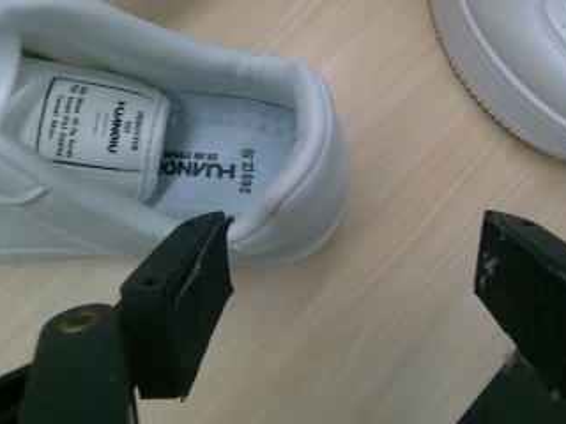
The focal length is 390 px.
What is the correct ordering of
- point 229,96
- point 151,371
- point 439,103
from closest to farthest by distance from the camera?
point 151,371 < point 229,96 < point 439,103

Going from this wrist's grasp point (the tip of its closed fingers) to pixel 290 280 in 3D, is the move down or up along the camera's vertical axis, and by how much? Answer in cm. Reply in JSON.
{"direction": "down", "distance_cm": 2.9}

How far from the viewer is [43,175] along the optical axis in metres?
0.143

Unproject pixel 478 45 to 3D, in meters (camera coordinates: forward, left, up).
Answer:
(0.201, -0.107, 0.092)

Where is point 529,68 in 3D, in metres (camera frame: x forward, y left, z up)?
(0.185, -0.126, 0.074)

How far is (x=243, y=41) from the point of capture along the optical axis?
0.758 feet

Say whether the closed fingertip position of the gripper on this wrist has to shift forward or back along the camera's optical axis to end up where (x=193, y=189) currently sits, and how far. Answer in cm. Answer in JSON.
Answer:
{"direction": "forward", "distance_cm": 6.5}

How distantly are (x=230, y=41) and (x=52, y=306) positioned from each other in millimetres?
176

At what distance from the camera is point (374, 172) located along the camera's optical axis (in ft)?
0.715

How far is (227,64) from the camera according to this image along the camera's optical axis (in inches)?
5.81

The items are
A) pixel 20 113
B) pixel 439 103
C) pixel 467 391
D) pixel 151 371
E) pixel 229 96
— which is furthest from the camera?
pixel 439 103

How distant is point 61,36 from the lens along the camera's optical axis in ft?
0.465

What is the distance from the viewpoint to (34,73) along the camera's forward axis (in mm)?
154

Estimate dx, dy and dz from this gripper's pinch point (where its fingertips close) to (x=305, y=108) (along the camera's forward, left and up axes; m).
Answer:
(0.024, 0.011, 0.044)

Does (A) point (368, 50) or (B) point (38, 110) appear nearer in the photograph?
(B) point (38, 110)

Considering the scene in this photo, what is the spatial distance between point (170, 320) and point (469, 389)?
0.636ft

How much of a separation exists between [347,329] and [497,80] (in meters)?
0.160

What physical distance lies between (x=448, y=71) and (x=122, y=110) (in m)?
0.185

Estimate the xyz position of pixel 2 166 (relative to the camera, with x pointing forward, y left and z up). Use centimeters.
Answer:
(14.1, 9.7, 1.6)

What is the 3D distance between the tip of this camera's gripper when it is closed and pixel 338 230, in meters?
0.101

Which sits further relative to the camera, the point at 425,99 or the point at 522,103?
the point at 425,99

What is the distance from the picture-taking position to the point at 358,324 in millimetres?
205

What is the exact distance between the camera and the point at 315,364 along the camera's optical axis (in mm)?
202

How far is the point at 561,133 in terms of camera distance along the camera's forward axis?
0.629 ft

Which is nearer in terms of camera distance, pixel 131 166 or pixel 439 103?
pixel 131 166

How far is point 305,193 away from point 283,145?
0.166 ft

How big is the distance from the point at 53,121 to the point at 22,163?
22mm
